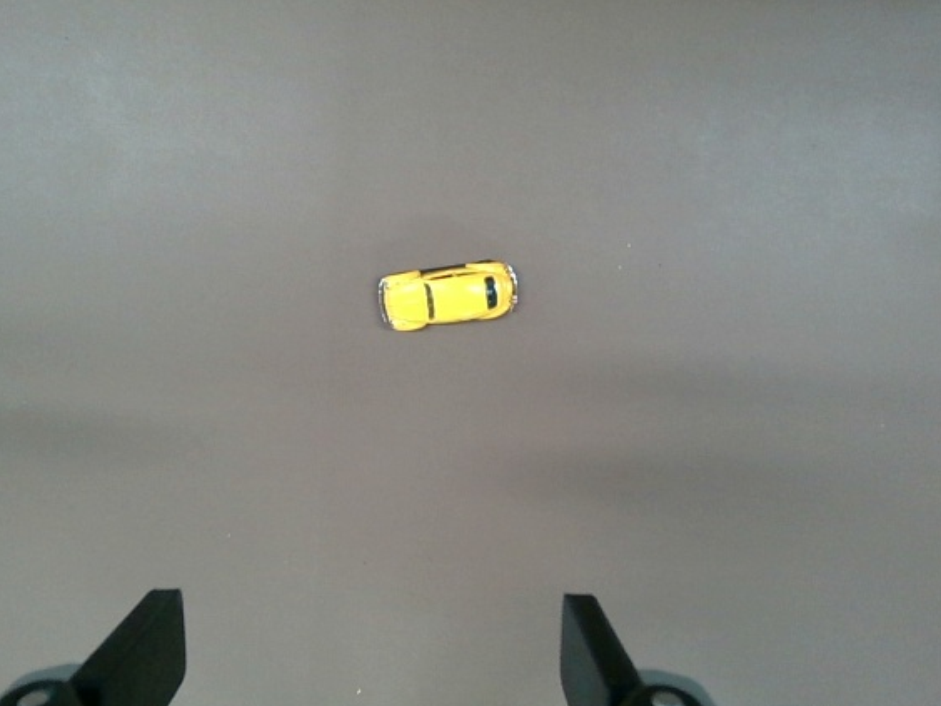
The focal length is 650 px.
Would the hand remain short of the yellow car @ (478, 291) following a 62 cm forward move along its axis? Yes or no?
no

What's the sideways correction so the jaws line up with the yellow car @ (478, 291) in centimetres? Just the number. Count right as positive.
5.9

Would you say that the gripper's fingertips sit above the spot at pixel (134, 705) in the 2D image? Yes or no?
yes

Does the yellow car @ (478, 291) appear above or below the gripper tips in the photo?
above

